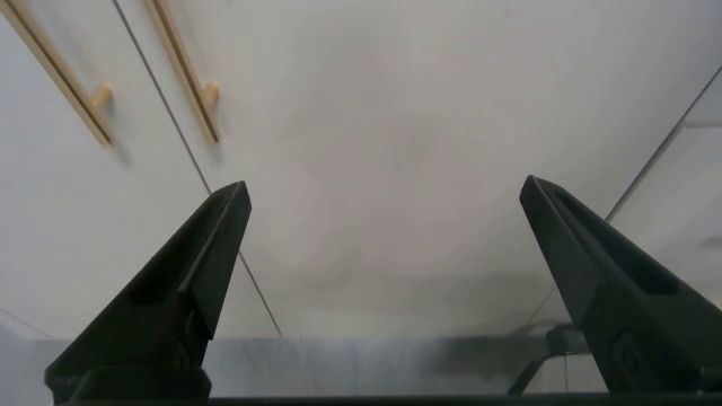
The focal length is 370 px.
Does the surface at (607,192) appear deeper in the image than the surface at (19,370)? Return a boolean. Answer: false
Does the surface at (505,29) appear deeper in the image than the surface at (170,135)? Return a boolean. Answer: false
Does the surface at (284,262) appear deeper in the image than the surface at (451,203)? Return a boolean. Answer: true
